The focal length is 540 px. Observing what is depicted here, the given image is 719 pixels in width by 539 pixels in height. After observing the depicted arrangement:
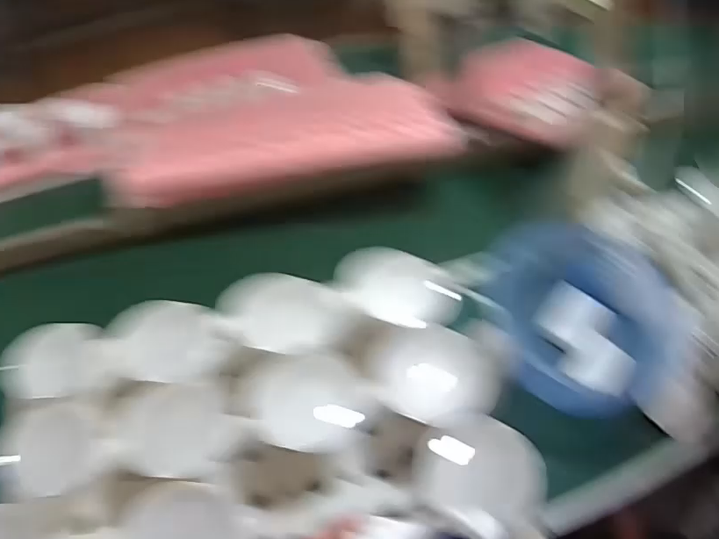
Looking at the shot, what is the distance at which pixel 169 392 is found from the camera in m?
0.553

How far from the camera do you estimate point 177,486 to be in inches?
19.12

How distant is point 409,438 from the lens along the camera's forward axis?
24.31 inches

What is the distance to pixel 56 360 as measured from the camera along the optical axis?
1.869 ft

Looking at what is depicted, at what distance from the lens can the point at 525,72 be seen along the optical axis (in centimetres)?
106.1

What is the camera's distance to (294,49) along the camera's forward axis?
133.0 cm

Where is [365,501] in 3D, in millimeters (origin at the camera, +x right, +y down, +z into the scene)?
(17, 245, 542)

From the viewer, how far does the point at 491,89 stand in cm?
104.5

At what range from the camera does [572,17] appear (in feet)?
2.359

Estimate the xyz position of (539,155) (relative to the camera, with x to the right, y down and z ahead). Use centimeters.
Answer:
(36.4, -21.5, 101.2)

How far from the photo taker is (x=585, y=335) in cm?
72.4

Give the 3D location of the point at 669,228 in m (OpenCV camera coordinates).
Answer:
(0.533, -0.063, 0.802)
